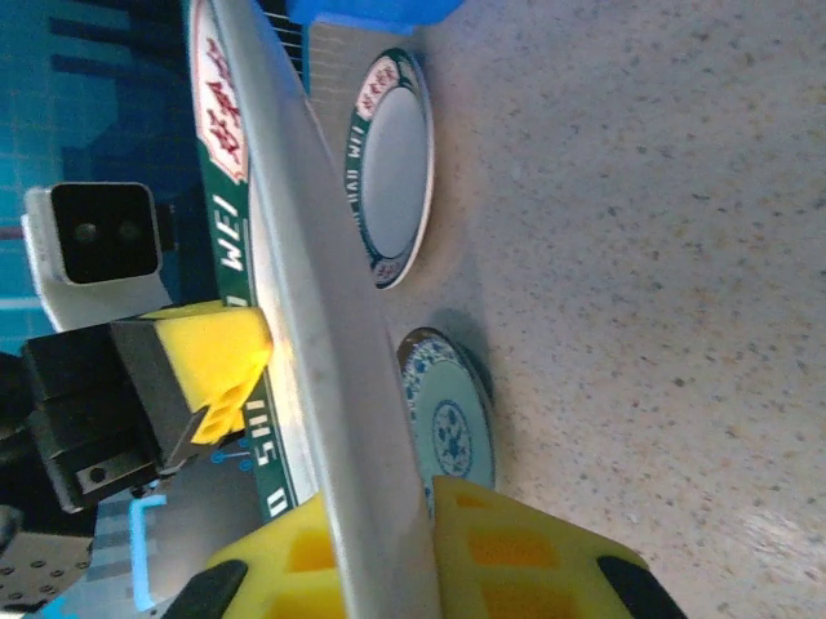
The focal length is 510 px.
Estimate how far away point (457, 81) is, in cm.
32.0
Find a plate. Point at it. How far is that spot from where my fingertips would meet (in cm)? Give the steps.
Where the fingertips would meet: pixel (422, 502), depth ≈ 9.3 cm
Plate: pixel (389, 157), depth ≈ 41.1 cm
Ahead = object depth − fingertip depth = 41.1 − 9.3 = 31.8 cm
Right of the fingertips ≈ -2.2 cm
Down from the fingertips ≈ -16.2 cm
Total distance = √(ahead² + right² + down²) = √(31.8² + (-2.2)² + (-16.2)²) = 35.8 cm
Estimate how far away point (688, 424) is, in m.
0.181
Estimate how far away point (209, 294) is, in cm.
70.6
